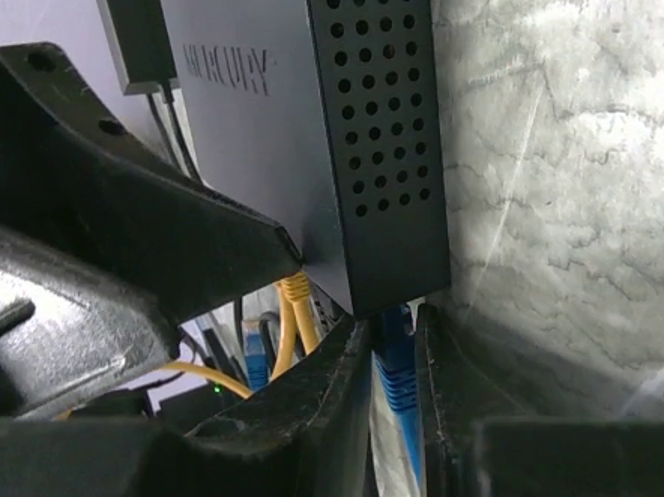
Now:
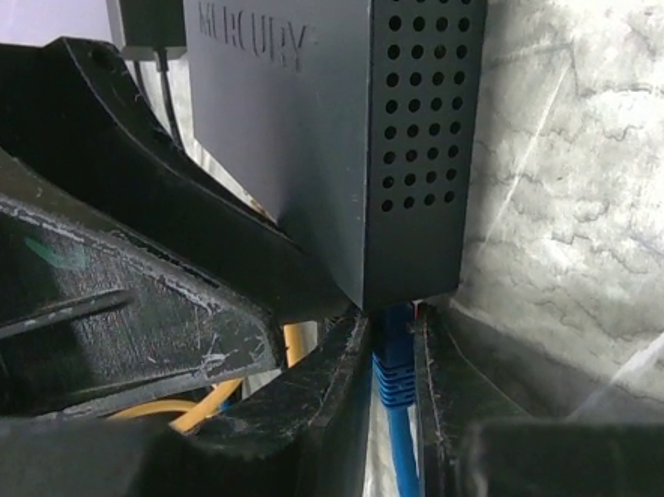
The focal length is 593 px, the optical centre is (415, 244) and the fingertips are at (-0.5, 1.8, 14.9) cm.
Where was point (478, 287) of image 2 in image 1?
[484, 311]
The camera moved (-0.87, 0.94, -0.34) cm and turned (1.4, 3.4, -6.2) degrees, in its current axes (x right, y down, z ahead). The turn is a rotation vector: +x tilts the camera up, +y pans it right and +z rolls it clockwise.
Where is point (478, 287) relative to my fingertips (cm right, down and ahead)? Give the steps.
Match in image 1: (484, 311)
Lens distortion: small
With the camera's turn undone = (484, 311) rotated by (-1.4, -3.4, 6.2) degrees = (440, 331)
Shift in y = 331 − 287 = 44 px
Pixels from centre = 331 − 244 = 87 px
Depth = (focal length × move down − pixels from centre × move ahead) / shift = (593 × 0.94 − 87 × (-0.34)) / 44 = (557.42 − (-29.58)) / 44 = 587 / 44 = 13.3 cm
Right of the camera = (x − centre x) × depth / focal length = (478 − 415) × 13.3 / 593 = 1.4 cm
Down from the camera = (y − centre y) × depth / focal length = (287 − 244) × 13.3 / 593 = 1.0 cm
Offset = (right, down, depth) − fingertips = (1.4, 1.0, 13.3) − (-0.5, 1.8, 14.9) = (1.9, -0.8, -1.6) cm
Between the fingers? maybe
